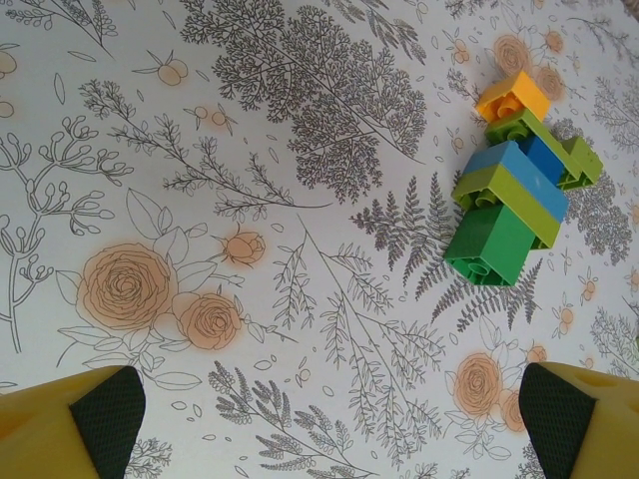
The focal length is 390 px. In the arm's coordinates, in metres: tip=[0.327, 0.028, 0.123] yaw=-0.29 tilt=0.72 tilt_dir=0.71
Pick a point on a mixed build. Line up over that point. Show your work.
Mixed build: at (514, 190)
Where the gripper would land: (235, 337)
Error right in the image ≈ 0.159 m
Error up in the image ≈ 0.082 m
Image right, in the arm's axes = (cos(yaw), sin(yaw)) = (cos(-0.29), sin(-0.29)) = (0.958, -0.286)
Image up, in the arm's axes = (-sin(yaw), cos(yaw)) = (0.286, 0.958)
Move = error right × image right + error up × image up = 0.159 × (0.958, -0.286) + 0.082 × (0.286, 0.958) = (0.176, 0.033) m
Goal = tip + move = (0.327, 0.028) + (0.176, 0.033) = (0.503, 0.061) m
Length of the move = √(0.176² + 0.033²) = 0.179 m
Already lined up (within 0.02 m)? 0.179 ≥ 0.02, so no
